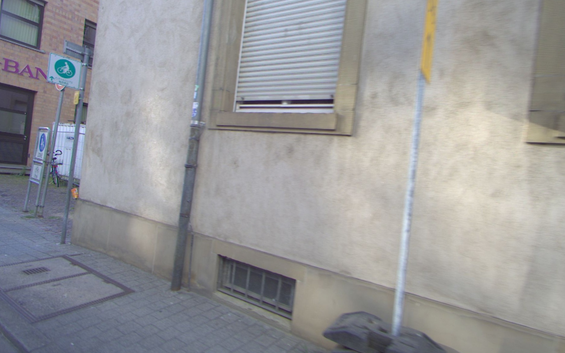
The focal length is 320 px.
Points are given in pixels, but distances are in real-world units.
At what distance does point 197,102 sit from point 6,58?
47.0ft

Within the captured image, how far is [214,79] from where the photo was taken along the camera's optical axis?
3.56 m

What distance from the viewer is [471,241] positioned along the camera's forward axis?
7.27 ft

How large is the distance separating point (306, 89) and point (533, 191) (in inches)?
79.9

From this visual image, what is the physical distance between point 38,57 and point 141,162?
539 inches

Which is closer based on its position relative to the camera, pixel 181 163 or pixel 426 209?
pixel 426 209

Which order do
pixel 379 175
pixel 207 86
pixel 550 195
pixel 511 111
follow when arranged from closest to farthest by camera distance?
pixel 550 195 < pixel 511 111 < pixel 379 175 < pixel 207 86

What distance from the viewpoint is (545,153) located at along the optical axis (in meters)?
2.05

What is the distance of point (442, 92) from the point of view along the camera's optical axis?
2366 millimetres

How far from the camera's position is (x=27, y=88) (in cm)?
1359

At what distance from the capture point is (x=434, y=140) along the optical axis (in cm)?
239

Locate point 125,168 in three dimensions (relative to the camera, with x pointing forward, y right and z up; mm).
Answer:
(4394, -2155, 107)

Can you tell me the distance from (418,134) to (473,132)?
1.20 ft

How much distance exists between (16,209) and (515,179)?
9136 millimetres

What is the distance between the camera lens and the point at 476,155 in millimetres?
2243

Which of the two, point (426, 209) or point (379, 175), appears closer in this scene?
point (426, 209)

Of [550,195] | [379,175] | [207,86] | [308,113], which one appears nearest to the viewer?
[550,195]

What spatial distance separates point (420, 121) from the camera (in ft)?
8.03

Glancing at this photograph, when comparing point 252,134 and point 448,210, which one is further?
point 252,134

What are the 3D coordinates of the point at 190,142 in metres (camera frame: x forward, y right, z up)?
(3.53, -1.02, 0.37)

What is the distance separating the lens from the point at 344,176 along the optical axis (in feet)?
8.97

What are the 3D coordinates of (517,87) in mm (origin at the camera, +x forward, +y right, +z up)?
(2131, 1580, 575)

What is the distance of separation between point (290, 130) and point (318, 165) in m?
0.44
